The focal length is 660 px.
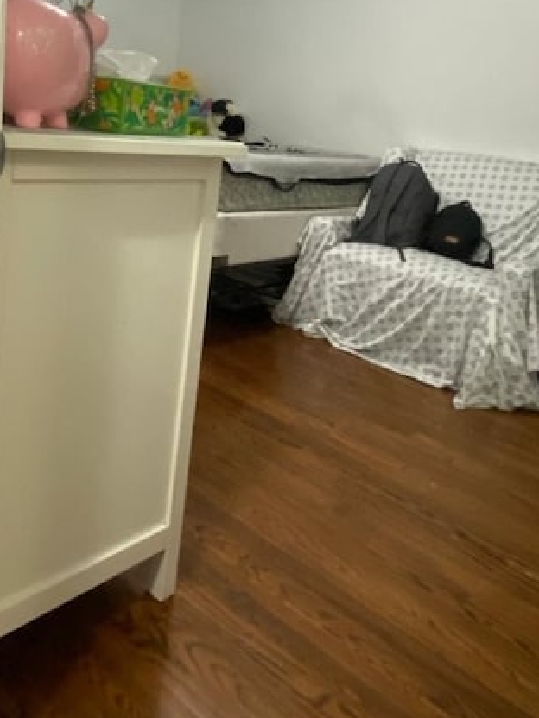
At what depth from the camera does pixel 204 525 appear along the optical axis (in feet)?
5.55

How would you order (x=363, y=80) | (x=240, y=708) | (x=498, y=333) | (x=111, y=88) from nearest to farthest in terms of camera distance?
1. (x=111, y=88)
2. (x=240, y=708)
3. (x=498, y=333)
4. (x=363, y=80)

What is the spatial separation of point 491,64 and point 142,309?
109 inches

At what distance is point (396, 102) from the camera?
3461 millimetres

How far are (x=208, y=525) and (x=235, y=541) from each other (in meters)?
0.08

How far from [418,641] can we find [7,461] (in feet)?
2.96

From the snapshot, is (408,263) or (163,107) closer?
(163,107)

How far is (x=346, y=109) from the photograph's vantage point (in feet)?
12.0

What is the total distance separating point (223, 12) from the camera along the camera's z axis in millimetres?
4029

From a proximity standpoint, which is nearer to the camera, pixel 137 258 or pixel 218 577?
pixel 137 258

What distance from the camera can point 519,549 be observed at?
179 cm

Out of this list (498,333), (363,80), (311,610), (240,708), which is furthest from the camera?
(363,80)

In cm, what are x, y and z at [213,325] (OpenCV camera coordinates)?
(-26, -18, 306)

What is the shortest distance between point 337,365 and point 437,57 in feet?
5.81

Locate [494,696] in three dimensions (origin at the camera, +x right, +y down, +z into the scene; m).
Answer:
(0.40, 0.58, 1.37)

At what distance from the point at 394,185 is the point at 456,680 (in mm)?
2239

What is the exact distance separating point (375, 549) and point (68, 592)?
764 mm

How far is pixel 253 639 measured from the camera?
4.60 ft

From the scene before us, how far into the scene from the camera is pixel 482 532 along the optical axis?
1831mm

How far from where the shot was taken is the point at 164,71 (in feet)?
14.2

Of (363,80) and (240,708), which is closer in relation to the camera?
(240,708)

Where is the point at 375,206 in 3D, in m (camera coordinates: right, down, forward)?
(0.51, -0.76, 3.11)

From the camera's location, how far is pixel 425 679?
1.38 meters
